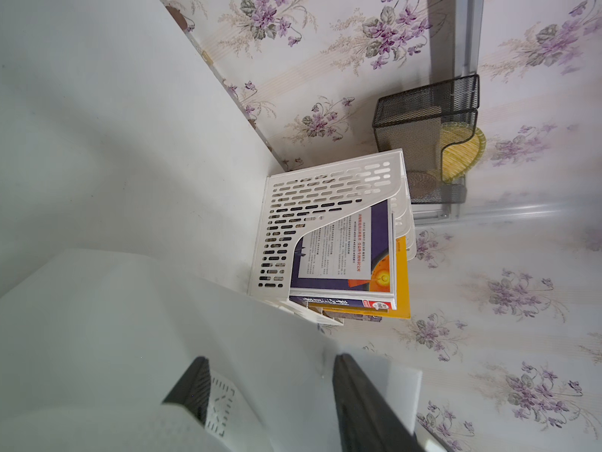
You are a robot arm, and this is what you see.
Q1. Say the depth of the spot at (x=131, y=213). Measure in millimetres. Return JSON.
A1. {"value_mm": 285}

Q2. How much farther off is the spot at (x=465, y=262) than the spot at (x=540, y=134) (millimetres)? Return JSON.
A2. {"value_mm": 214}

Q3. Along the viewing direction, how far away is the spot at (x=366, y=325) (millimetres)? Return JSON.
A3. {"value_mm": 821}

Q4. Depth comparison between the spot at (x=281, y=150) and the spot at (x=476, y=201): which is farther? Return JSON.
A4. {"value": "spot at (x=476, y=201)"}

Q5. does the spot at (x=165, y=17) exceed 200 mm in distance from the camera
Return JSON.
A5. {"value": true}

